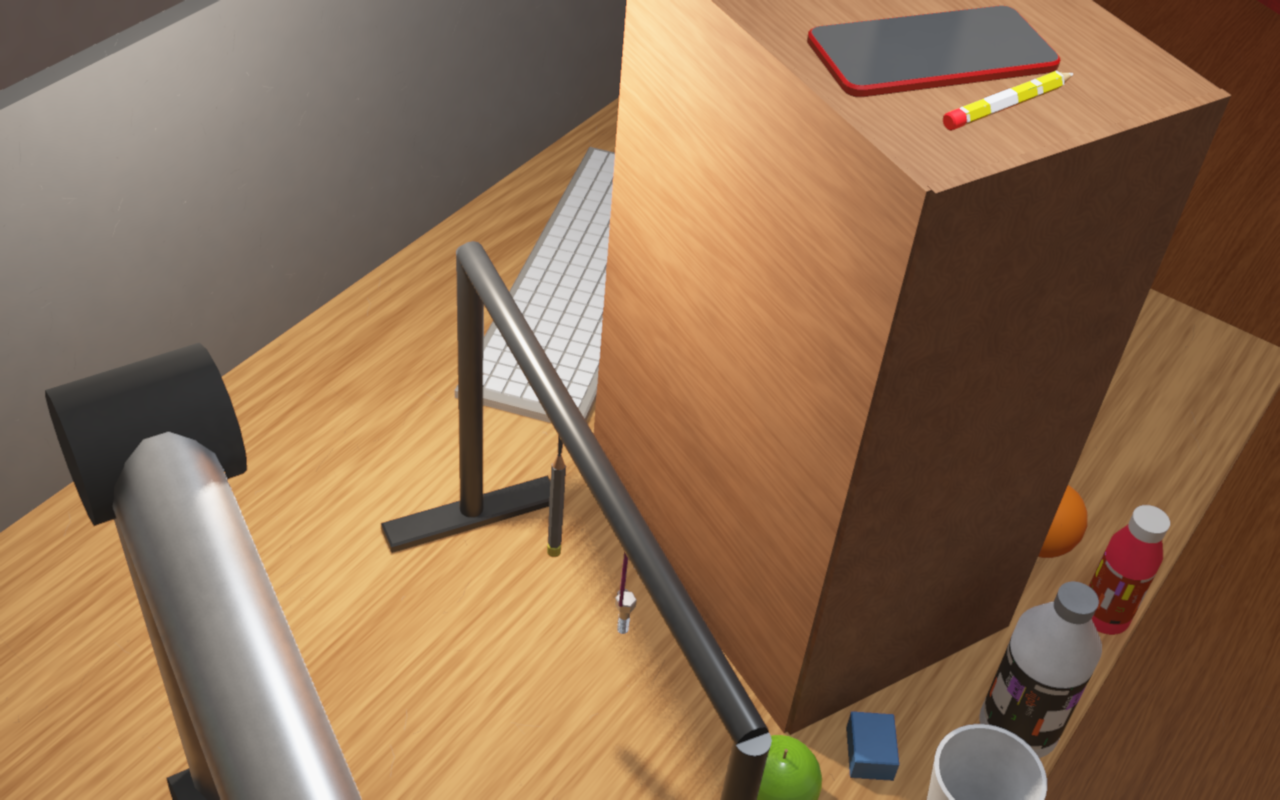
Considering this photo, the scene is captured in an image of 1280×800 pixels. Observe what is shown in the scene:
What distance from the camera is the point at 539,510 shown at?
1.34 meters

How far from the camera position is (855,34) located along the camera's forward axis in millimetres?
912

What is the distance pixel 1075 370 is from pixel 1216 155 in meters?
2.71

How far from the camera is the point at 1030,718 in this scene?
3.800 ft

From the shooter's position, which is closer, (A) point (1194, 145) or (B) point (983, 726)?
(A) point (1194, 145)

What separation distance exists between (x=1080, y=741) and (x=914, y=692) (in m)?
1.19

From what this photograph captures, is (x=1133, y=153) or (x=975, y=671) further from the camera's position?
(x=975, y=671)

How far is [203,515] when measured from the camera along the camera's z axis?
0.77 m

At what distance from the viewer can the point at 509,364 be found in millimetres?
1454

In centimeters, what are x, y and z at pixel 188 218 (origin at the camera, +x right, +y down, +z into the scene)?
(-39.5, -15.9, 129.2)

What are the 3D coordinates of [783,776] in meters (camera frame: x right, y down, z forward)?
(0.107, 0.280, 1.101)

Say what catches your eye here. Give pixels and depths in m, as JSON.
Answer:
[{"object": "bottle", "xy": [1045, 669], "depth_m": 1.116}, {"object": "block", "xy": [872, 746], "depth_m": 1.165}]

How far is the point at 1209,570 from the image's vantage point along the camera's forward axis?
8.407 ft

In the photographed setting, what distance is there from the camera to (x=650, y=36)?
3.364 ft

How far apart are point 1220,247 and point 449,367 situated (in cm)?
230.3

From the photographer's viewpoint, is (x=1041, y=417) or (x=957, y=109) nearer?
(x=957, y=109)

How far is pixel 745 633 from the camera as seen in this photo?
3.935 feet

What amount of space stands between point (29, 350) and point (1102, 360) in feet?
2.77
